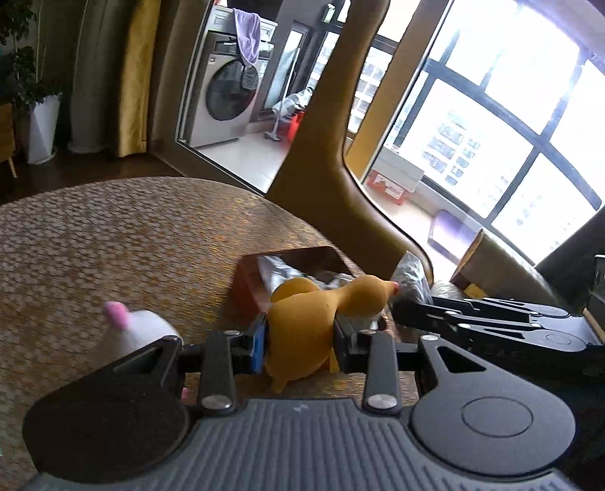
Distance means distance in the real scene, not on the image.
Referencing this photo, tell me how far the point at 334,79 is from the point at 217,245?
57.3 cm

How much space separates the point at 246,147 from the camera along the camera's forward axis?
2.044 metres

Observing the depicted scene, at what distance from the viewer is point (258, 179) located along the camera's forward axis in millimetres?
1760

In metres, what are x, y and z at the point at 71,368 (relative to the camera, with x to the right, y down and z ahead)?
(-0.278, 0.144, 0.237)

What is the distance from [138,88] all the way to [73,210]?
1.143 metres

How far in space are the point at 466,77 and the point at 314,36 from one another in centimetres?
138.7

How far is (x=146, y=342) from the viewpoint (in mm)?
239

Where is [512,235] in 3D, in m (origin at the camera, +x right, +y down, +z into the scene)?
(1.969, -0.140, 2.066)

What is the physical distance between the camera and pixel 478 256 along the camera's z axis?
694 millimetres

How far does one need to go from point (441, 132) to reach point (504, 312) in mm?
2372

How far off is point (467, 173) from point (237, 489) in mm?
2610

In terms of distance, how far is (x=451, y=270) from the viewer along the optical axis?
1.757m

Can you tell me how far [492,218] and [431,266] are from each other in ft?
6.203

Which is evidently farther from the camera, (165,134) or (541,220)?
(541,220)

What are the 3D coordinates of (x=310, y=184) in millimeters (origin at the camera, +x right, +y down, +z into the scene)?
(32, -203, 852)

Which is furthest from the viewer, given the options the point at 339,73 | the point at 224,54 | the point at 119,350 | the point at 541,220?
the point at 541,220

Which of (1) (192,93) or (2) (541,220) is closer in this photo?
(1) (192,93)

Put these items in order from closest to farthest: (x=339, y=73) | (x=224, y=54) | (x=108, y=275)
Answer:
(x=108, y=275) < (x=339, y=73) < (x=224, y=54)

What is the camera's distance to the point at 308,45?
208.7 centimetres

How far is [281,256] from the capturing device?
17.14 inches

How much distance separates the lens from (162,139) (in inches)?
56.97

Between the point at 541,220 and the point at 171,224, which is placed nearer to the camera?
the point at 171,224

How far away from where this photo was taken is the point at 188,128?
1.574 meters
